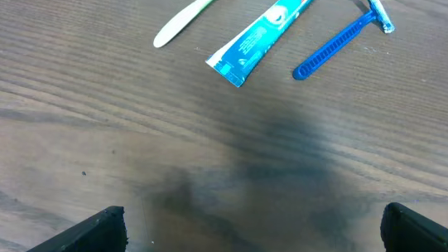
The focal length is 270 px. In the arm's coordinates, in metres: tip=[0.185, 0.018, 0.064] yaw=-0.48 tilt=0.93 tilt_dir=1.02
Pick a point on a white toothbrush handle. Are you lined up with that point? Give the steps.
White toothbrush handle: at (198, 9)
Where the gripper would land, going straight down: (235, 236)
Error right in the image ≈ -0.037 m
Error up in the image ≈ 0.179 m
Image right, in the arm's axes = (cos(yaw), sin(yaw)) = (cos(-0.48), sin(-0.48)) = (0.887, -0.462)
Image up, in the arm's axes = (-sin(yaw), cos(yaw)) = (0.462, 0.887)
Move = error right × image right + error up × image up = -0.037 × (0.887, -0.462) + 0.179 × (0.462, 0.887) = (0.050, 0.176) m
Goal = tip + move = (0.185, 0.018) + (0.050, 0.176) = (0.235, 0.194) m
Distance to move = √(0.050² + 0.176²) = 0.183 m
Lined up (within 0.02 m)? 0.183 ≥ 0.02, so no
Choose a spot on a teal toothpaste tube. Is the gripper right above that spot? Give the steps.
Teal toothpaste tube: at (267, 31)
Where the gripper would land, going straight down: (235, 236)
Error right in the image ≈ 0.021 m
Error up in the image ≈ 0.152 m
Image right, in the arm's axes = (cos(yaw), sin(yaw)) = (cos(-0.48), sin(-0.48)) = (0.887, -0.462)
Image up, in the arm's axes = (-sin(yaw), cos(yaw)) = (0.462, 0.887)
Move = error right × image right + error up × image up = 0.021 × (0.887, -0.462) + 0.152 × (0.462, 0.887) = (0.089, 0.125) m
Goal = tip + move = (0.185, 0.018) + (0.089, 0.125) = (0.274, 0.143) m
Distance to move = √(0.089² + 0.125²) = 0.153 m
Lined up (within 0.02 m)? 0.153 ≥ 0.02, so no
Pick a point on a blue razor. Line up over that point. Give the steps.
Blue razor: at (344, 37)
Where the gripper would land, going straight down: (235, 236)
Error right in the image ≈ 0.088 m
Error up in the image ≈ 0.156 m
Image right, in the arm's axes = (cos(yaw), sin(yaw)) = (cos(-0.48), sin(-0.48)) = (0.887, -0.462)
Image up, in the arm's axes = (-sin(yaw), cos(yaw)) = (0.462, 0.887)
Move = error right × image right + error up × image up = 0.088 × (0.887, -0.462) + 0.156 × (0.462, 0.887) = (0.150, 0.098) m
Goal = tip + move = (0.185, 0.018) + (0.150, 0.098) = (0.335, 0.116) m
Distance to move = √(0.150² + 0.098²) = 0.179 m
Lined up before moving (within 0.02 m)? 0.179 ≥ 0.02, so no
